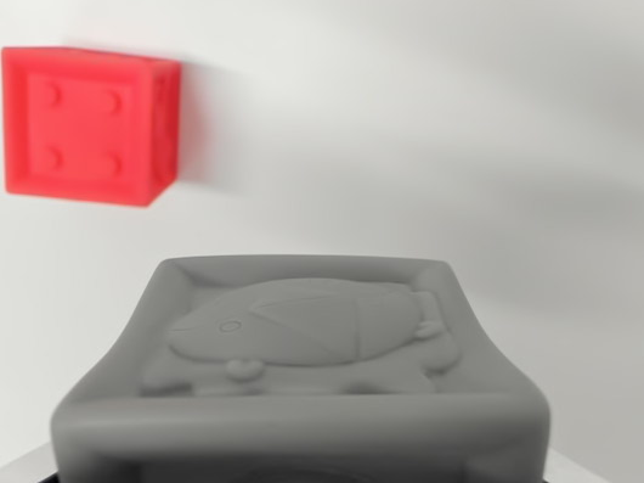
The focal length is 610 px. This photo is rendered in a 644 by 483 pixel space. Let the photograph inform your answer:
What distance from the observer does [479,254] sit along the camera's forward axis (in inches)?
11.75

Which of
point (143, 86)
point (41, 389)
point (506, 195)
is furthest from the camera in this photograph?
point (41, 389)

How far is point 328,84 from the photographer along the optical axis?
27.7 centimetres

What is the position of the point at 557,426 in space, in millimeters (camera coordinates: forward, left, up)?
(324, -122, -96)

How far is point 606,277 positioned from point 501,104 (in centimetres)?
10.1

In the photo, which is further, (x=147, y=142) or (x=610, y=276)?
(x=610, y=276)

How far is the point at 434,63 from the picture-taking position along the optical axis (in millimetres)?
275

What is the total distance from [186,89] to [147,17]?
0.034 m

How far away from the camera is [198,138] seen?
282 mm

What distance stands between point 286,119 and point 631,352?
0.206 metres

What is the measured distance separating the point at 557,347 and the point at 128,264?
216 mm

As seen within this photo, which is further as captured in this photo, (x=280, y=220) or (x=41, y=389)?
(x=41, y=389)

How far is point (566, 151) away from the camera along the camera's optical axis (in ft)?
0.937

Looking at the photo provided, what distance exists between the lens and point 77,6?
0.267m

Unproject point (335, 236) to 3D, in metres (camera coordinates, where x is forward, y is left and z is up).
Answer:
(0.295, -0.007, 0.002)

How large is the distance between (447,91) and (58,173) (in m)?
0.168

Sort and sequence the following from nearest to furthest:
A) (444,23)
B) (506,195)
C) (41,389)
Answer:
(444,23), (506,195), (41,389)

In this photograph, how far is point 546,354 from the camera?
1.026 ft

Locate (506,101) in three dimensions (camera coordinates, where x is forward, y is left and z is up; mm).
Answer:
(279, -83, 63)

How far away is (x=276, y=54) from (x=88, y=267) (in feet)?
0.446

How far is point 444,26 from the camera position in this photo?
0.271 meters

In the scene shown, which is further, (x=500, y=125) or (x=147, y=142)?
(x=500, y=125)

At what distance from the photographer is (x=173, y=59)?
0.273 m
